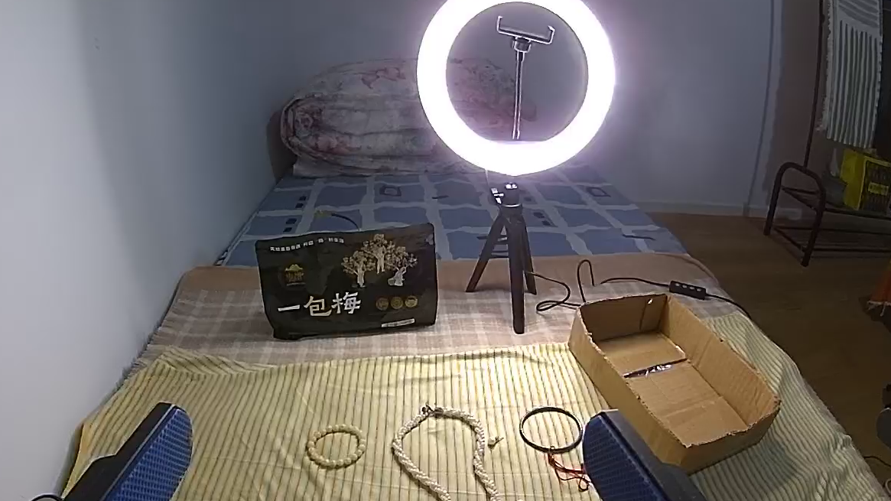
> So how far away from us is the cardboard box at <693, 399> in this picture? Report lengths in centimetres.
Roughly 47.6 centimetres from the viewpoint.
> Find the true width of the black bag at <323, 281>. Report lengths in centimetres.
13.9 centimetres
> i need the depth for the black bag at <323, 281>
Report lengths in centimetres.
Estimated at 62.4 centimetres.
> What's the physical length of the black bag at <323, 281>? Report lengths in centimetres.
around 23.4 centimetres
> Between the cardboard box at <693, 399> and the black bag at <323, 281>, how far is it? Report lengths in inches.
The distance is about 19.8 inches.
